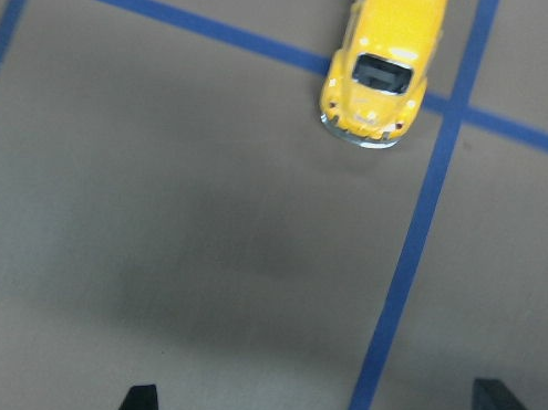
The photo places the surface at column 307, row 1 at a depth of 292 mm.
As far as I can tell, the surface at column 320, row 386 is 279 mm from the camera.
In camera coordinates, the surface at column 22, row 234 has a depth of 280 mm.
The distance between the lens and the surface at column 456, row 171 is 285 mm.
